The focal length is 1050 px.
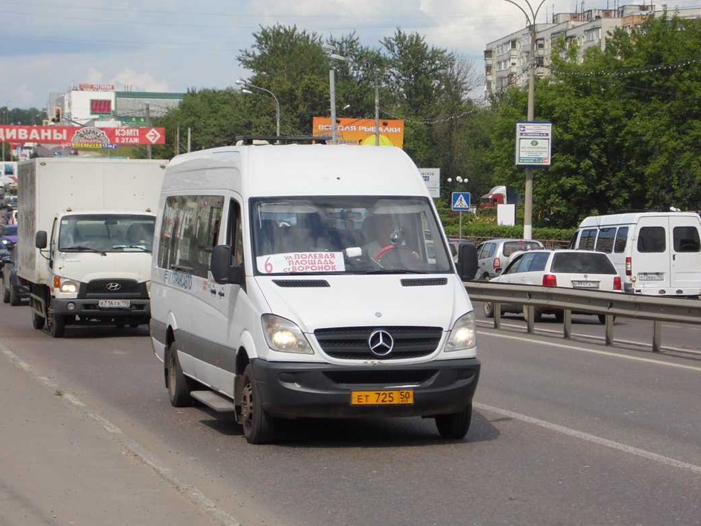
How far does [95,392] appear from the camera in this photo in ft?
36.3

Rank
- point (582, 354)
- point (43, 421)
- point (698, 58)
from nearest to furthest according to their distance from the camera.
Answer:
point (43, 421) < point (582, 354) < point (698, 58)

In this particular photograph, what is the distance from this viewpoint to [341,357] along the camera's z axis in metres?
7.52

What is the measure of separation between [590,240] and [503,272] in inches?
149

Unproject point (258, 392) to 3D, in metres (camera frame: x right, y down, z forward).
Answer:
(-0.67, 0.94, 7.68)

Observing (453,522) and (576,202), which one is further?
(576,202)

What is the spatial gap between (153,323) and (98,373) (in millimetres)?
2078

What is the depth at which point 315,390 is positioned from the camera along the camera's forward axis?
24.6ft

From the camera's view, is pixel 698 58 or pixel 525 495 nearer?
pixel 525 495

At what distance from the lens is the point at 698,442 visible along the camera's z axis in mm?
8104

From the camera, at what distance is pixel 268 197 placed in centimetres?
843

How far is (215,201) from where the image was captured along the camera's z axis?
361 inches

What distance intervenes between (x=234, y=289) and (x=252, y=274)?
0.29 metres

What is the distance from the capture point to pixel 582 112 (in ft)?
201

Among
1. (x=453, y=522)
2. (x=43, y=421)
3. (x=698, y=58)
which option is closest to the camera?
(x=453, y=522)

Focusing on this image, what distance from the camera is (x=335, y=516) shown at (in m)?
5.93

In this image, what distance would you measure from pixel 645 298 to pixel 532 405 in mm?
6264

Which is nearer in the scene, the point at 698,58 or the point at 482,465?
the point at 482,465

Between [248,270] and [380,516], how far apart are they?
107 inches

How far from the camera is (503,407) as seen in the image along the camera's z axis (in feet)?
32.5

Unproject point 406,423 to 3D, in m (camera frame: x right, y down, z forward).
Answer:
(0.49, 1.39, 9.10)

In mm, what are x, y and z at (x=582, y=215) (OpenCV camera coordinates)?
(13973, -2872, 63329)

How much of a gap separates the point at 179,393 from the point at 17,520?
14.1 ft
